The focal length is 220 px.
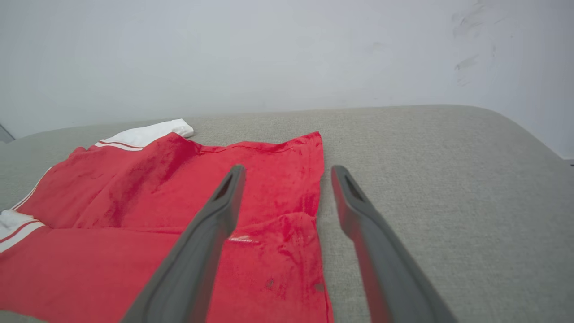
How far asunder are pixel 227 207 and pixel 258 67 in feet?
1.660

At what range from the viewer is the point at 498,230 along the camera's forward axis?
0.193 m

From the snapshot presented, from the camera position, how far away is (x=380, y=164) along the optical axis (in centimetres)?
26.8

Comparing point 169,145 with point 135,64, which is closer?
point 169,145

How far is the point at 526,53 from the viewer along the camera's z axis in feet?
1.462

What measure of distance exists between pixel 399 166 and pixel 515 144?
17.9 cm

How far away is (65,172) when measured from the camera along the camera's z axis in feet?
1.011

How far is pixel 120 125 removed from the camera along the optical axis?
0.474m

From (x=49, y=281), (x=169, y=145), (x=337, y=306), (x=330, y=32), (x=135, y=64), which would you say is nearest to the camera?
(x=337, y=306)

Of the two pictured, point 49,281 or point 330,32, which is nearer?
point 49,281

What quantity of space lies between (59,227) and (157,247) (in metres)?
0.140

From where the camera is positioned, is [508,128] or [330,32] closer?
[508,128]

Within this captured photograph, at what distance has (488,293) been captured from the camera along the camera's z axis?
0.158 metres

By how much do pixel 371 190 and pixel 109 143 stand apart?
0.409 metres

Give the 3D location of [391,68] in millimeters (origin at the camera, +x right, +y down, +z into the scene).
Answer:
(239, -209, 498)

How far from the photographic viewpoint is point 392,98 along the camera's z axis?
0.541m

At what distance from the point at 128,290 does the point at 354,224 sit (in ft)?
0.682

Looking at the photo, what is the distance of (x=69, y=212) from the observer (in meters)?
0.256

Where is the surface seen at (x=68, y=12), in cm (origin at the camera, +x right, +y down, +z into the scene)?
(-51.5, -34.7, 48.3)

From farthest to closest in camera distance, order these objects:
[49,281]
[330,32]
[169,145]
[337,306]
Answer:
1. [330,32]
2. [169,145]
3. [49,281]
4. [337,306]

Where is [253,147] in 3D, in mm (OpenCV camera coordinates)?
(-45, -17, 303)

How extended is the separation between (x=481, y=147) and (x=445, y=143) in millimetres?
46

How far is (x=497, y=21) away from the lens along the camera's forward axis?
41.9 centimetres
